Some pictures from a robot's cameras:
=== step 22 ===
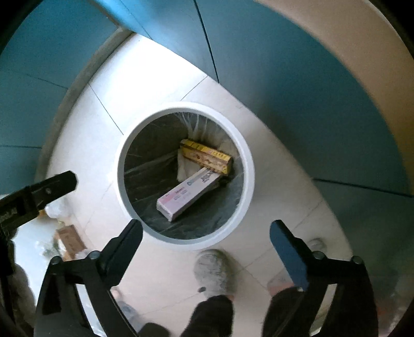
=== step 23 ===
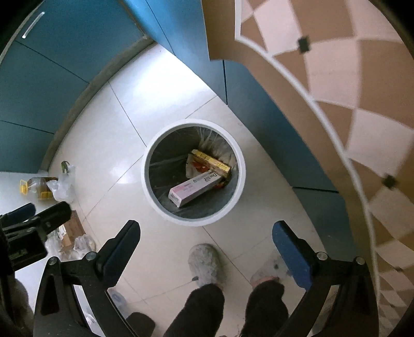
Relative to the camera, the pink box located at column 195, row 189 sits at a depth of 0.412 m.
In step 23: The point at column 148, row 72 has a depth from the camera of 0.618 m.
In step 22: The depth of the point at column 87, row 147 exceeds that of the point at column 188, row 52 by 0.221 m.
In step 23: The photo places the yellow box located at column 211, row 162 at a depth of 0.451 m.
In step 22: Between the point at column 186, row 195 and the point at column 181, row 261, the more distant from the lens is the point at column 181, row 261.
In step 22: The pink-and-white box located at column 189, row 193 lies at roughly 0.305 m from the camera.
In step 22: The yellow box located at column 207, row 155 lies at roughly 0.327 m from the camera.
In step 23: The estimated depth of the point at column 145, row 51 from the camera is 0.622 m.
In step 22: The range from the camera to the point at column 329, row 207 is 0.356 m.
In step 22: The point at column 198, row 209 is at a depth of 0.324 m.
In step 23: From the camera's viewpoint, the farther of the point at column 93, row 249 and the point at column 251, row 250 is the point at column 93, row 249.
